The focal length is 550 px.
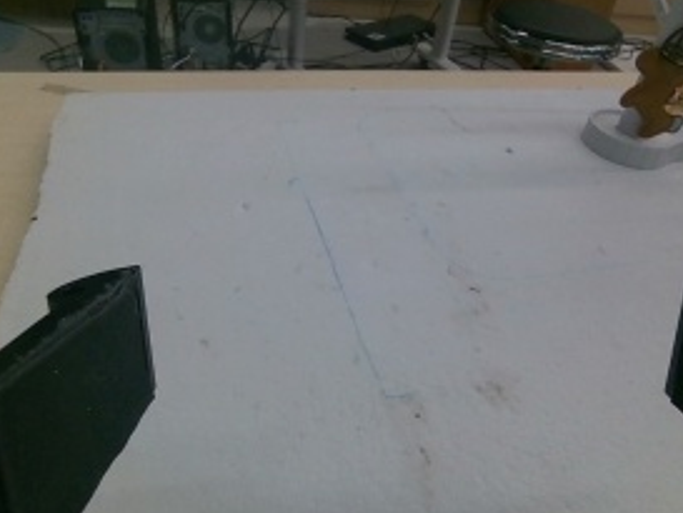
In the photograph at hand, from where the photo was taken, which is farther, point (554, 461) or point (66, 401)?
point (554, 461)

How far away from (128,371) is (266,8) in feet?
8.42

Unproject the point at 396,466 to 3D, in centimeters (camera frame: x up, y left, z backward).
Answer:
(-7.0, -1.8, -18.0)

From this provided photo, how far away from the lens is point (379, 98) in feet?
1.29

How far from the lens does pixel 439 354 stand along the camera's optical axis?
0.716 feet

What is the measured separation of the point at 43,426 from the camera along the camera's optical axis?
0.06m

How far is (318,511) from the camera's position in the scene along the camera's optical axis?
0.17 metres

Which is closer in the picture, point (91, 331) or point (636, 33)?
point (91, 331)

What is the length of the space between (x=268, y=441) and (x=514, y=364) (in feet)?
0.34

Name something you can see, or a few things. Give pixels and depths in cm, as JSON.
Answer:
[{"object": "charm", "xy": [659, 88], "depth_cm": 33.2}]

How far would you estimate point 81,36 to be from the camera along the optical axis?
4.352 ft

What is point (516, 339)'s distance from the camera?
8.99 inches

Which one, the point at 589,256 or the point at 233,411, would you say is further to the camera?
the point at 589,256

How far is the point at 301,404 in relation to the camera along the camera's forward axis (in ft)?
0.64

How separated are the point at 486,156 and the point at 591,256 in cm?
10.1

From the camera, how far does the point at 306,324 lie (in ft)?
0.73

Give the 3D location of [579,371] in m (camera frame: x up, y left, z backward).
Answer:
(-0.047, -0.097, -0.218)

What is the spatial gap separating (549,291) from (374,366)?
99mm
